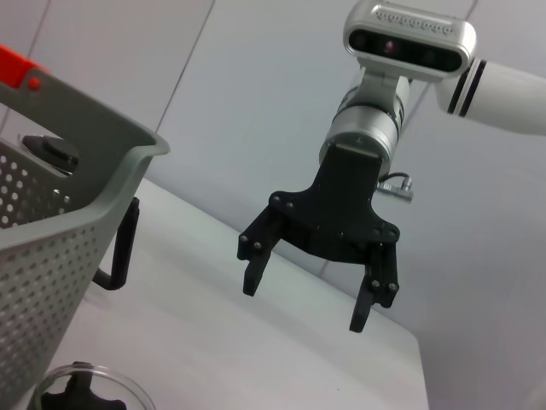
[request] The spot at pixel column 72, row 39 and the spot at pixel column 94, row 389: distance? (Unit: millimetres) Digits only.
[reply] 775
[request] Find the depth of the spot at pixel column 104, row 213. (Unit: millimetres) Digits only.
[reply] 282
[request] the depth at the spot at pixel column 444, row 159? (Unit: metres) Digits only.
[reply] 0.854
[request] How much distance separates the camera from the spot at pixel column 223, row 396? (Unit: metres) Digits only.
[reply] 0.463
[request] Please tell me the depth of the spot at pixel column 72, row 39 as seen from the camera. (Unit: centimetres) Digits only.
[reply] 97.8
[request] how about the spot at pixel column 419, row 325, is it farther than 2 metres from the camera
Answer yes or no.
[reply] No.
